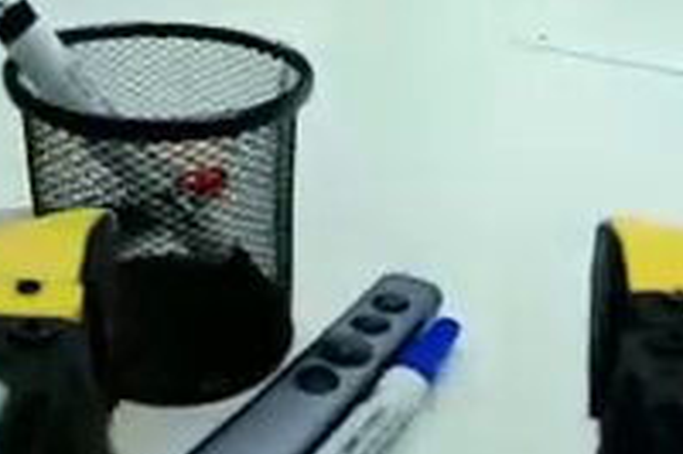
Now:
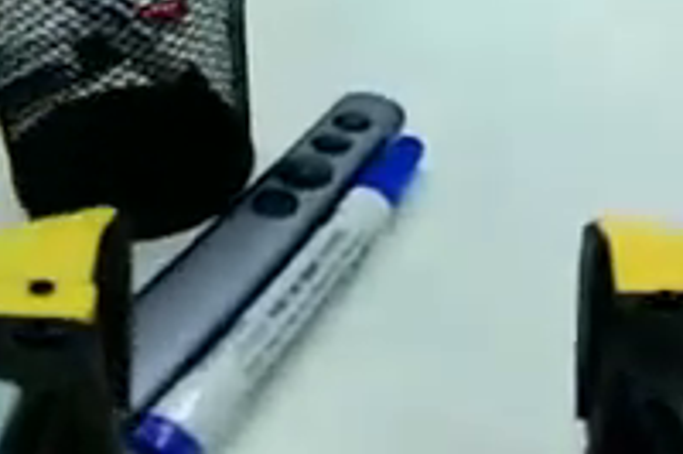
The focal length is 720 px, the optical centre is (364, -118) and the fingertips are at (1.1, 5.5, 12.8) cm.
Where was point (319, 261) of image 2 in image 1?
[359, 436]
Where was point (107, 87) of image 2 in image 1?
[148, 253]
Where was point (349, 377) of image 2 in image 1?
out of view
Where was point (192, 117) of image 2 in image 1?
[239, 297]
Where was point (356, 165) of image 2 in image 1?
[395, 345]
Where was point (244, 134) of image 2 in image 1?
[284, 308]
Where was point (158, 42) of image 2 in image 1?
[202, 218]
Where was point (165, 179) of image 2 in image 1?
[209, 350]
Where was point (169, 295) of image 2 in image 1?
out of view
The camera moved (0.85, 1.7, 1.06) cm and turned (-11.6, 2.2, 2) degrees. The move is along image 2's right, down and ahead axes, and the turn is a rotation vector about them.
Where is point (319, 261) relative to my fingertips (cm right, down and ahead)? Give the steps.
Match in image 1: (359, 436)
Lens distortion: too large to triangulate
Depth by eye: about 16.3 cm
Right of the camera: about -1.1 cm
Down from the camera: about 9.5 cm
Offset = (right, down, depth) - fingertips = (-1.1, 9.5, 16.3) - (1.1, 5.5, 12.8) = (-2.2, 4.0, 3.5) cm
Would the fingertips close on that exact spot? no
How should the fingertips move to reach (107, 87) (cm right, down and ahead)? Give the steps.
Match in image 1: (148, 253)
Lens distortion: too large to triangulate
Depth by eye: about 16.7 cm
Right of the camera: about -6.4 cm
Down from the camera: about 5.1 cm
Offset = (right, down, depth) - fingertips = (-6.4, 5.1, 16.7) - (1.1, 5.5, 12.8) = (-7.5, -0.4, 3.9) cm
Would the fingertips close on that exact spot? no
